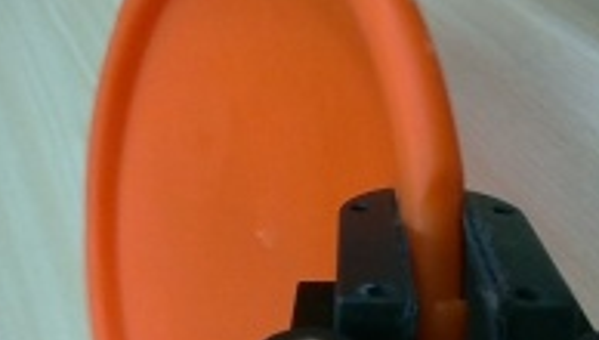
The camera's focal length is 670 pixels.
Input: How far from the camera would you say the point at x=566, y=63 is? [cm] Number only.
Output: 15.4
Input: Depth reading at the point at x=585, y=32? [cm] Number only.
Output: 15.4
Input: Of the two, the point at x=13, y=239 and the point at x=461, y=239, which is closest to the camera?
Output: point at x=461, y=239
